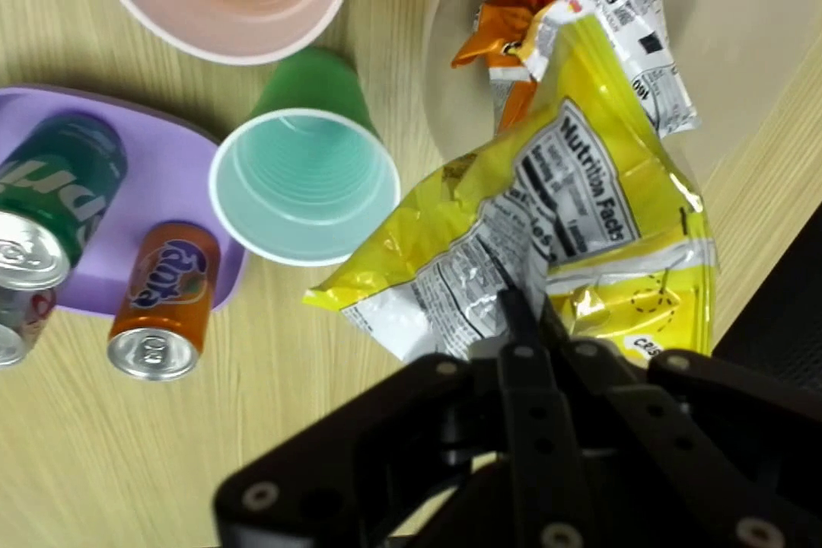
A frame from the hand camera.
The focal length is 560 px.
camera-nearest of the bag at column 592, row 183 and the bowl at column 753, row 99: bag
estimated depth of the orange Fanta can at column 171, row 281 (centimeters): 37
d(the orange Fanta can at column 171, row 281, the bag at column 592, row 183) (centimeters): 31
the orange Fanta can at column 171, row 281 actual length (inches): 5
